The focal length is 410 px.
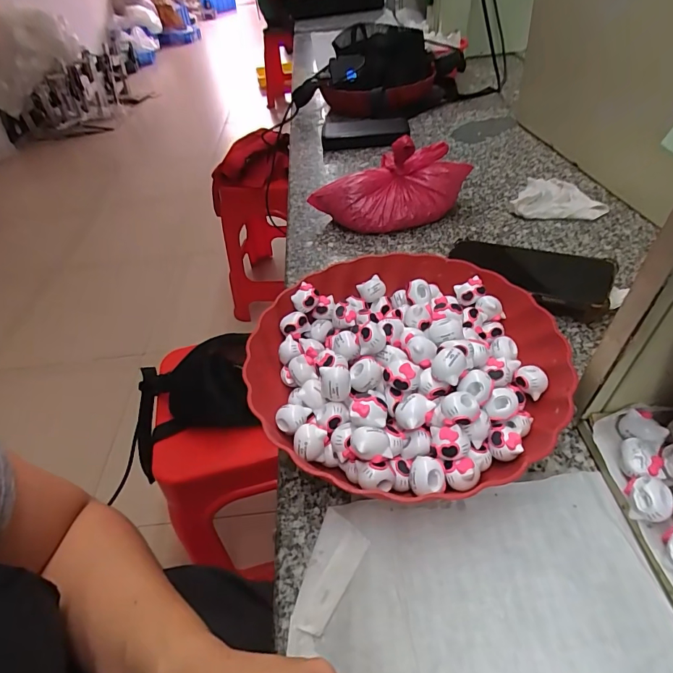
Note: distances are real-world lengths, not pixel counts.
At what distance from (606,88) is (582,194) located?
27.80 inches

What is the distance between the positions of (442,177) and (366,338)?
328 millimetres

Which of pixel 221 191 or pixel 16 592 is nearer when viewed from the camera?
pixel 16 592

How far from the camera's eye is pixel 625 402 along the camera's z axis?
28.6 centimetres

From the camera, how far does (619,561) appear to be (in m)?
0.247

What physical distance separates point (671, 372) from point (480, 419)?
12.4 centimetres

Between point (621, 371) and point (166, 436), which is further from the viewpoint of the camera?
point (166, 436)

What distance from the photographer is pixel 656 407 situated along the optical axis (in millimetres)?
287

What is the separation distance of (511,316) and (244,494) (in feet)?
1.599

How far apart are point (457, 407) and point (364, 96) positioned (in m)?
0.806

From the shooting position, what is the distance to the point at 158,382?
700 mm

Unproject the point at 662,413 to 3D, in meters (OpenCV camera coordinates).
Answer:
(0.229, 0.054, 0.289)

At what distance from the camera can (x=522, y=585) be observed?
0.242 meters

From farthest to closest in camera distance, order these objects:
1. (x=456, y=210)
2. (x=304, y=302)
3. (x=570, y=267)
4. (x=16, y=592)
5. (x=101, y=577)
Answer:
(x=456, y=210) → (x=570, y=267) → (x=304, y=302) → (x=101, y=577) → (x=16, y=592)

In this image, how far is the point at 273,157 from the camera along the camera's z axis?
4.329 feet

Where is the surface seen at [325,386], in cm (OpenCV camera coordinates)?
(-0.8, 3.5, 29.2)

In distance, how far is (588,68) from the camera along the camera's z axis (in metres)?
0.993

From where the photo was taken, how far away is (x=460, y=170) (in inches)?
21.62

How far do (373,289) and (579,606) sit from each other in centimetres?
28.1

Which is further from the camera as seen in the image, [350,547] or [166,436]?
[166,436]

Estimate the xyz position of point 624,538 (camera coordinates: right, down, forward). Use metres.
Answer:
(0.179, 0.125, 0.256)

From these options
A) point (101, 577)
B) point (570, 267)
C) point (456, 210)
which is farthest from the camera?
point (456, 210)

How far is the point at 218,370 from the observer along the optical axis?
652 mm
